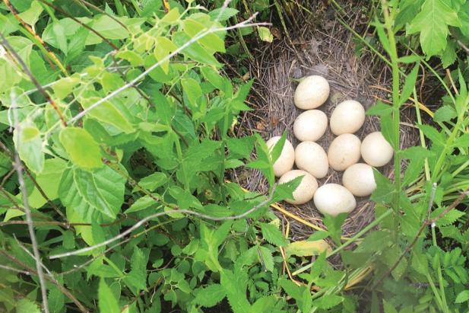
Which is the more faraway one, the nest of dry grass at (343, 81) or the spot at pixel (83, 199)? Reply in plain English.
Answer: The nest of dry grass at (343, 81) lies farther out.
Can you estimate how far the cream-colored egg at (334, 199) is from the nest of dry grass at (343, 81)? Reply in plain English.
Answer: ~22.2 centimetres
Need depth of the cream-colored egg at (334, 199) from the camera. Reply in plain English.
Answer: The cream-colored egg at (334, 199) sits about 90.5 centimetres away.
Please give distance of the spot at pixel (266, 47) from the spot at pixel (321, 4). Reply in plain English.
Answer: About 11.8 centimetres apart.
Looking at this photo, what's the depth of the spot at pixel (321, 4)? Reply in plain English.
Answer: About 104.2 centimetres from the camera.
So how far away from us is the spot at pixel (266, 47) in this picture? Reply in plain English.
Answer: Roughly 101.8 centimetres.
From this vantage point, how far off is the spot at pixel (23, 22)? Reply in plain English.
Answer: It's about 59.2 centimetres away.
